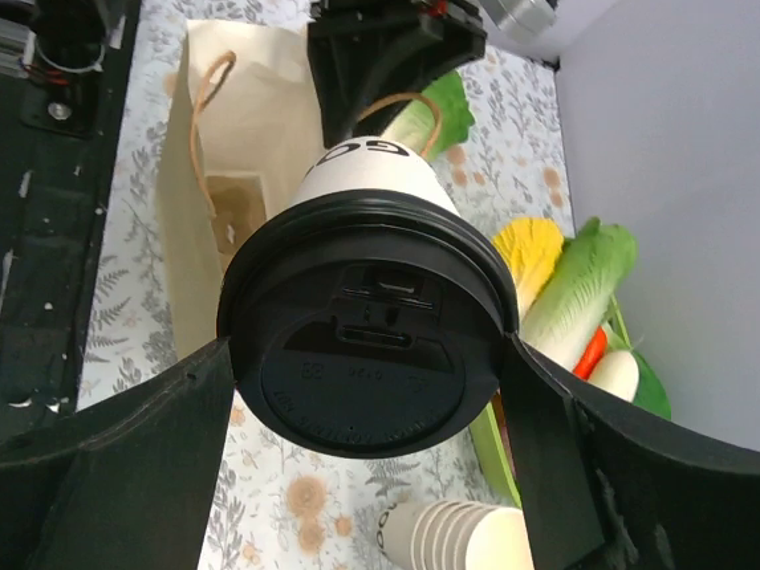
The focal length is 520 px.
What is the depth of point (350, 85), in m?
0.36
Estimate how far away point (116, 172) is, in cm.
57.4
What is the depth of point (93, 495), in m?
0.07
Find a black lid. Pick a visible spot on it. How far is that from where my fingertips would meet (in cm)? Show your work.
Where the fingertips would meet: at (369, 351), depth ≈ 14.9 cm
Black lid: at (366, 312), depth ≈ 13.1 cm
Ahead = object depth - fingertip depth = 13.1 - 14.9 = -1.8 cm
Right of the fingertips ≈ -0.1 cm
Down from the fingertips ≈ -1.2 cm
Straight-line distance = √(ahead² + right² + down²) = √((-1.8)² + (-0.1)² + (-1.2)²) = 2.2 cm
